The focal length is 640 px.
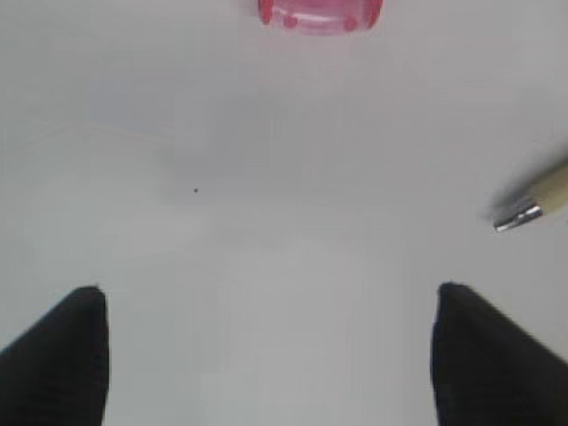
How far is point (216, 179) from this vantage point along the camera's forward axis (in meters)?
0.22

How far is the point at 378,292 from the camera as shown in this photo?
0.25 m

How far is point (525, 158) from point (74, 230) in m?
0.16

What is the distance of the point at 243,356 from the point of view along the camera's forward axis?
25.5cm

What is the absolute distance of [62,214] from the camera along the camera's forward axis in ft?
0.72

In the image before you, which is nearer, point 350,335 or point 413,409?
point 350,335

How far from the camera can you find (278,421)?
10.69 inches

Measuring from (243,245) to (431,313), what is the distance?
80 millimetres

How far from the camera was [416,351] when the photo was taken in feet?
0.87

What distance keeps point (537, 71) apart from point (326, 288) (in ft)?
0.35

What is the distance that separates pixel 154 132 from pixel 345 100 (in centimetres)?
6.4

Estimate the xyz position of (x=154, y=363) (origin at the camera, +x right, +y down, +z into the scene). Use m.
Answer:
(-0.049, 0.057, 0.251)

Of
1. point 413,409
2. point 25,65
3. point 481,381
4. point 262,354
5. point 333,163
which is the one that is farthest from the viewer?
point 413,409

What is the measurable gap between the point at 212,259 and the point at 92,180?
51 mm

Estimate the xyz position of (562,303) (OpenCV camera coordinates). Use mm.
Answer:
(108, 35, 262)

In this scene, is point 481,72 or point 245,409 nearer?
point 481,72

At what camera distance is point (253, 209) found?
0.23 metres

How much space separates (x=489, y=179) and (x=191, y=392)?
139mm

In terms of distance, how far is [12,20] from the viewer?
0.19m

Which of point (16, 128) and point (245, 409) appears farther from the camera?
point (245, 409)

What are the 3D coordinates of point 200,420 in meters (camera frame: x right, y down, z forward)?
(-0.034, 0.082, 0.266)

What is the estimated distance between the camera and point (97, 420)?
113 mm

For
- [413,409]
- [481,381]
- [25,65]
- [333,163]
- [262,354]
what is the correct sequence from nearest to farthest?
[481,381] → [25,65] → [333,163] → [262,354] → [413,409]
